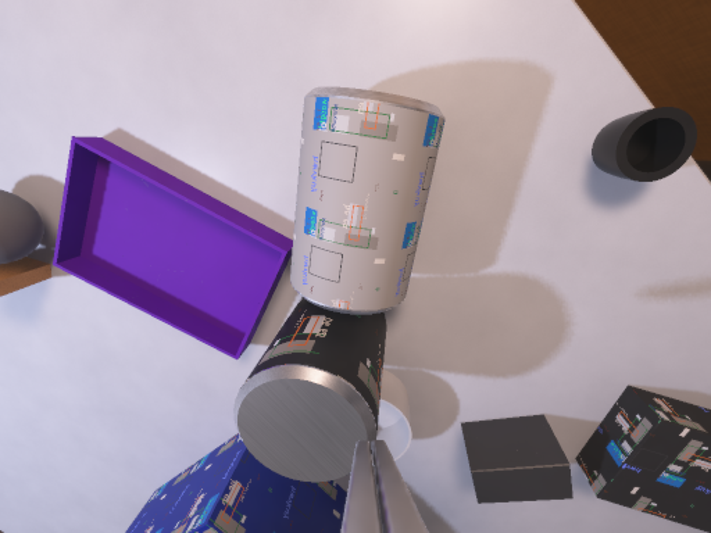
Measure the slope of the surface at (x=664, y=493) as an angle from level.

0°.

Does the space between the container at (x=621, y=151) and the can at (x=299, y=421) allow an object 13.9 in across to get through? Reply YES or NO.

NO.

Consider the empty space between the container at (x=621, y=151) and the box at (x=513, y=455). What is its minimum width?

7.3 in.

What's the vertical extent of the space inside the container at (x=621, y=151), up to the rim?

0.8 in.

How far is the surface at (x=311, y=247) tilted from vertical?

58°.

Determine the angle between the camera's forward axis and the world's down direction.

22°.

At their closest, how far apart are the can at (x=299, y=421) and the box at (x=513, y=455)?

3.9 in.

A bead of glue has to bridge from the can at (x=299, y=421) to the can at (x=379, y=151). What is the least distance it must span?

0.4 in.

